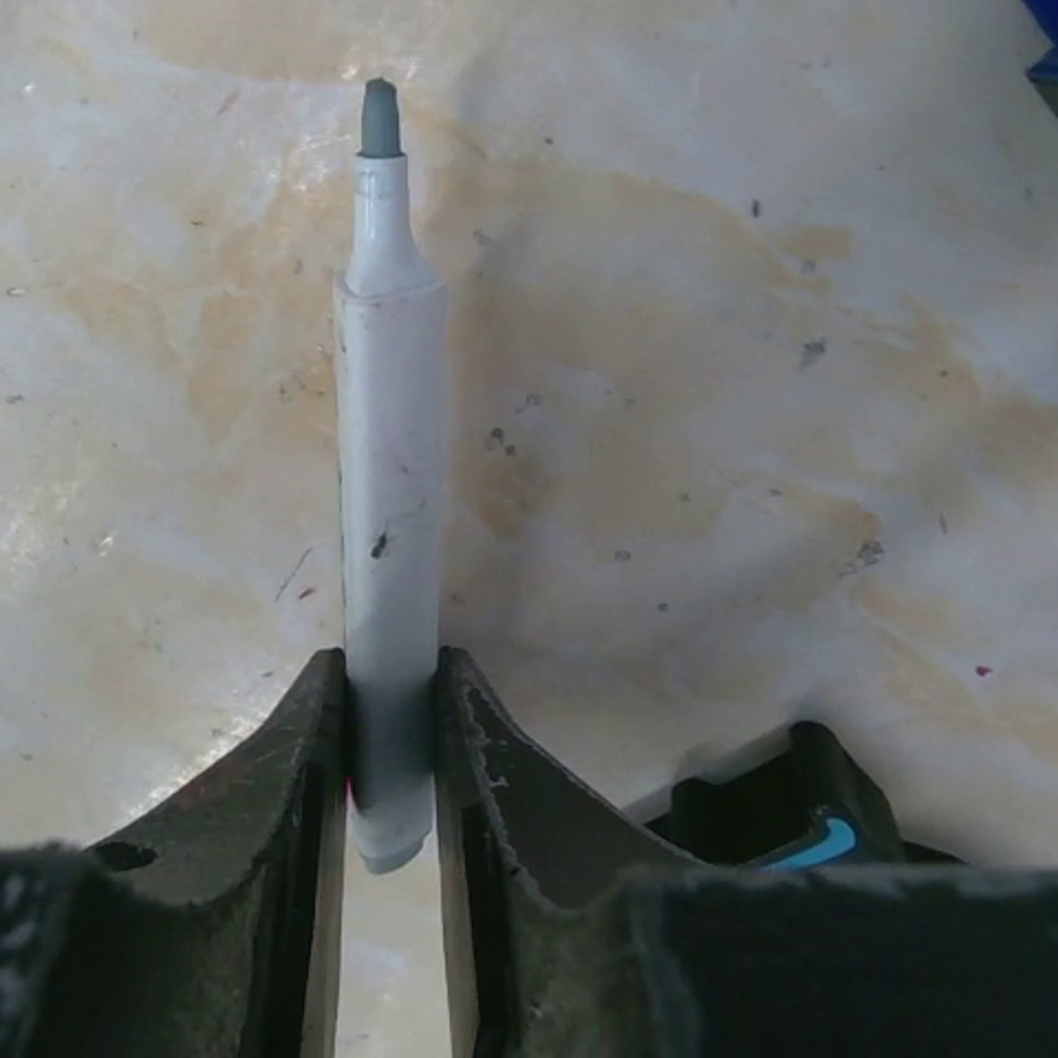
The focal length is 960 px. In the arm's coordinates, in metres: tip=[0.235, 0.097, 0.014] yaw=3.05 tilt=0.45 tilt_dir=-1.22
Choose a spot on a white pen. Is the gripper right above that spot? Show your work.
White pen: at (391, 296)
Spot straight below the gripper: (396, 666)
Offset right in the picture ≈ 0.004 m
Offset up in the picture ≈ 0.062 m
Picture right, in the arm's axes = (cos(yaw), sin(yaw)) = (cos(3.05), sin(3.05)) = (-0.996, 0.091)
Picture up, in the arm's axes = (-sin(yaw), cos(yaw)) = (-0.091, -0.996)
Move = offset right · picture right + offset up · picture up = 0.004 · (-0.996, 0.091) + 0.062 · (-0.091, -0.996) = (-0.010, -0.061) m
New position = tip + move = (0.235, 0.097) + (-0.010, -0.061) = (0.225, 0.036) m
Distance to move = √((-0.010)² + (-0.061)²) = 0.062 m
Lined up (within 0.02 m)? 0.062 ≥ 0.02, so no
